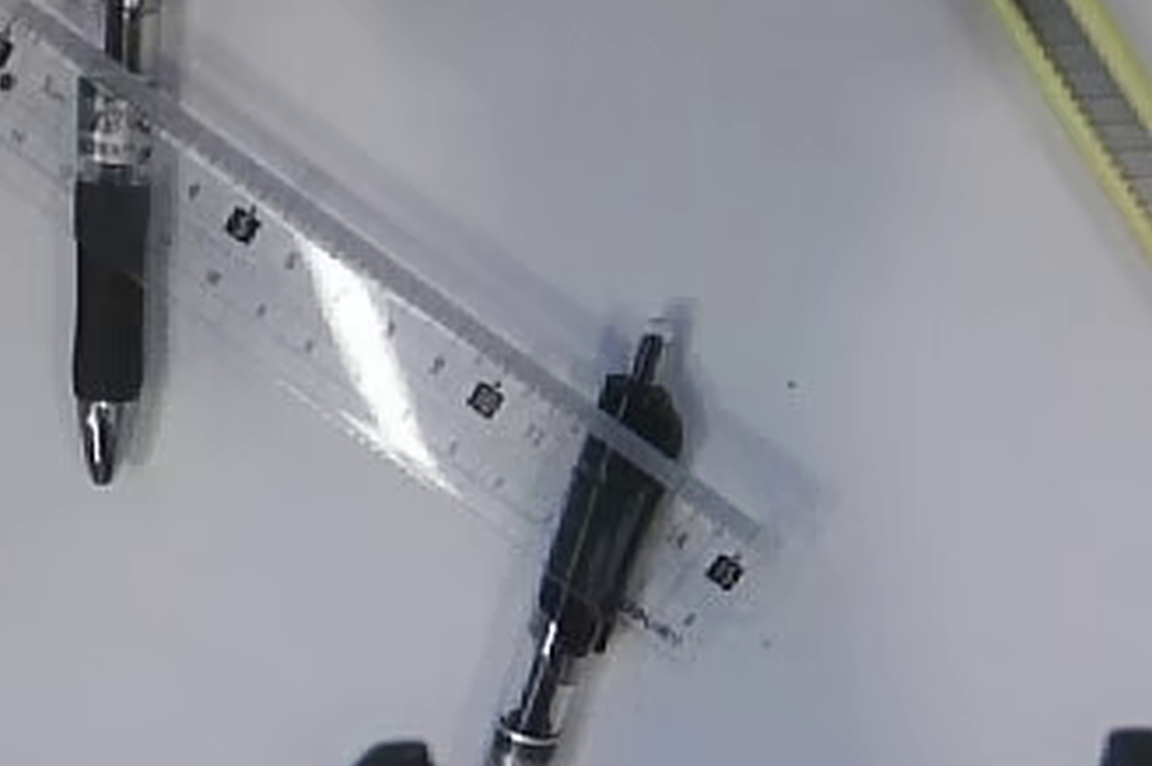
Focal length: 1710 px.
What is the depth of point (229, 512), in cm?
31.2
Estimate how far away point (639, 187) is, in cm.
29.0
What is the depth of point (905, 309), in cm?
28.8
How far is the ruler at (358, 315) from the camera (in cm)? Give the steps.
Real size ≈ 3.0 cm
Edge pixels: (302, 396), (400, 256)
Size in the image = sqrt((400 - 302)^2 + (396 - 256)^2) = 171 px
Distance = focal length * real size / size in the image = 1710 * 3.0 / 171 = 30.0 cm
